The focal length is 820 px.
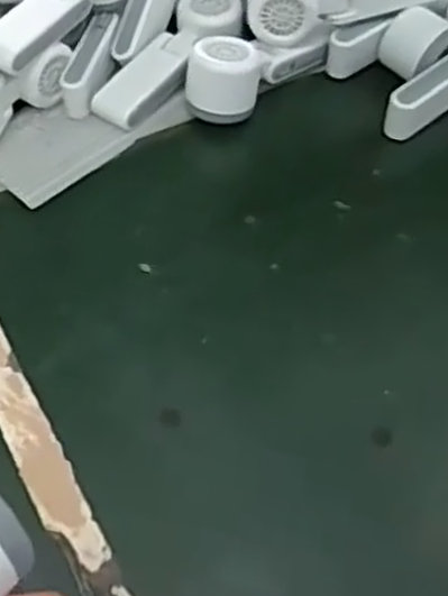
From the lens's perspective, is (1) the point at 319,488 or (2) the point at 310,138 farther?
(2) the point at 310,138

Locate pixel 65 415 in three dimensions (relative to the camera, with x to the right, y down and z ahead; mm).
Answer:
(-100, 73, 522)

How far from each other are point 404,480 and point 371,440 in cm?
3.1

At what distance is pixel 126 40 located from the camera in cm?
68.6

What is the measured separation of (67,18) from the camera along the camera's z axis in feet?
2.129

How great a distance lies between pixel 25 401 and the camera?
52.5cm

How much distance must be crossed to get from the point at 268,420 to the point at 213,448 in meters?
0.041

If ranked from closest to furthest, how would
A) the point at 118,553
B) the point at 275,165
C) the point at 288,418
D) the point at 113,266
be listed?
the point at 118,553 → the point at 288,418 → the point at 113,266 → the point at 275,165

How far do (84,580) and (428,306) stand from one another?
0.295m

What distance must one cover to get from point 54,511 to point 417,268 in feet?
0.998

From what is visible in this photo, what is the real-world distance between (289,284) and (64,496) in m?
0.218

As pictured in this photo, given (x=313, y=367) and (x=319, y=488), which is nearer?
(x=319, y=488)

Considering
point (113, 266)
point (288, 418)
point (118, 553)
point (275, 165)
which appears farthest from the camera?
point (275, 165)

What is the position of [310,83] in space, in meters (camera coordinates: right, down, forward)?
(0.077, -0.190, 0.722)

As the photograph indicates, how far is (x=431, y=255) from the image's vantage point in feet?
2.016

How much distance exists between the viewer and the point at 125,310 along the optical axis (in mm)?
574

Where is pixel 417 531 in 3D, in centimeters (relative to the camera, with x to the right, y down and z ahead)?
(10.8, 13.1, 49.1)

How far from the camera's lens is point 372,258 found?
614 millimetres

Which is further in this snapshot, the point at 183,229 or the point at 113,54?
the point at 113,54

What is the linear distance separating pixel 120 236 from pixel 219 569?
0.239m

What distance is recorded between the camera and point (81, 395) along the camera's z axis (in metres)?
0.533

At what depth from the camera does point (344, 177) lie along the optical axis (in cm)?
66.0

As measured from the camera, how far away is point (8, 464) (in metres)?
0.501
